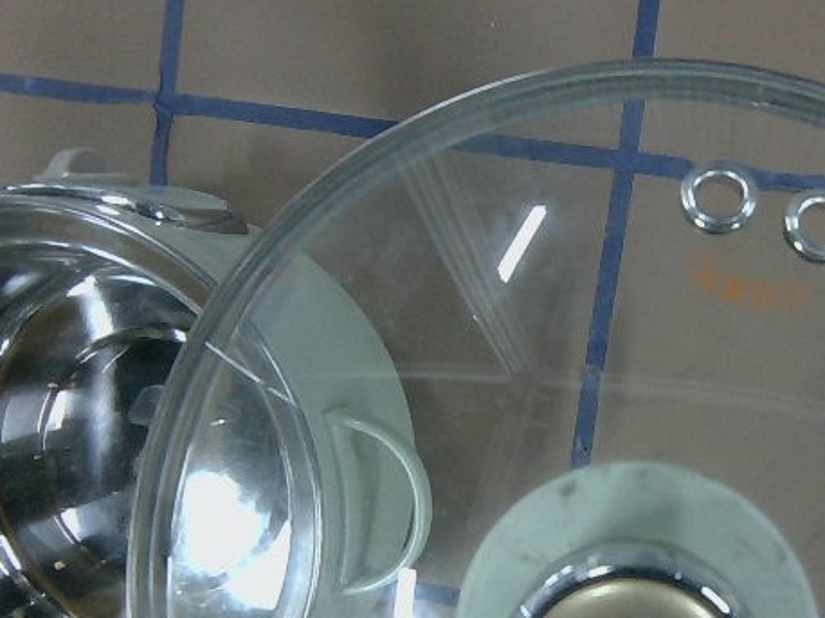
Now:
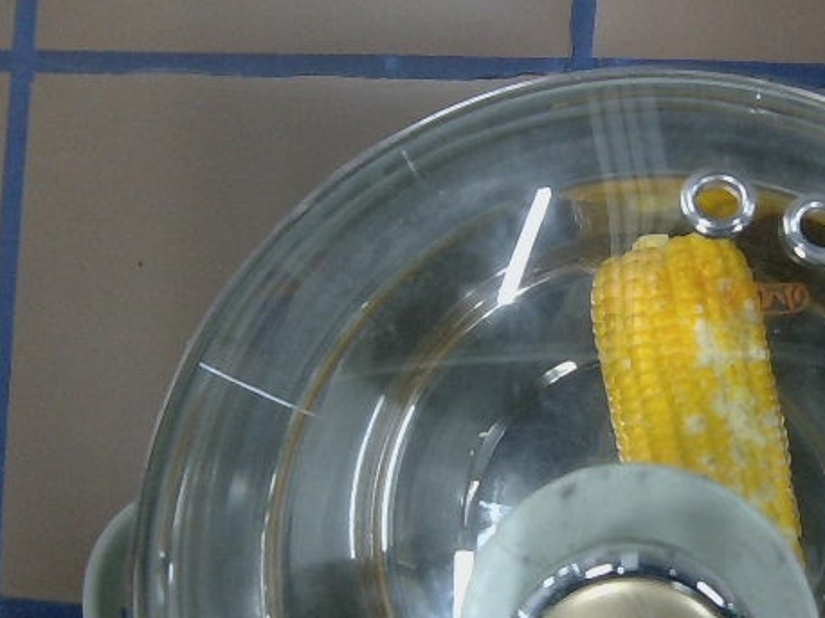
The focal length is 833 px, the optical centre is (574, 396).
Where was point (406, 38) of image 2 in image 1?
[40, 62]
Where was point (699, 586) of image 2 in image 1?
moved
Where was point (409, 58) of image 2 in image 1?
[42, 78]
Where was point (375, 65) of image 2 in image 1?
[17, 82]
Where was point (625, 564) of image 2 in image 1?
moved
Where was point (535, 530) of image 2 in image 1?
moved
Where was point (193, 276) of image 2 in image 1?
out of view
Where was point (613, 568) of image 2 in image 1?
moved
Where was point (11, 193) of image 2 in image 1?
out of view
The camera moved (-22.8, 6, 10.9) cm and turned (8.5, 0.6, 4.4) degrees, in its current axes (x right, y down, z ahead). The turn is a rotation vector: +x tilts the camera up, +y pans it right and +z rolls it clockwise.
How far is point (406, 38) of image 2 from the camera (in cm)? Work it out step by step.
Match in image 1: (40, 62)
Lens distortion: small
Corrected for the turn = (40, 62) rotated by (-8.5, -0.6, -4.4) degrees = (32, 236)
Disparity in x = 32 - 406 = -374 px
Pixels from centre = 32 - 574 = -542 px
Depth = (focal length * move right - pixels from centre * move ahead) / disparity = (833 * (-22.8) - (-542) * 10.9) / (-374) = (-18992.4 - (-5907.8)) / (-374) = -13084.6 / (-374) = 35.0 cm
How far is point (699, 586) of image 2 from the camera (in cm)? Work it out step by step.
Match in image 1: it moved, so can't triangulate
Depth by eye ≈ 13.8 cm
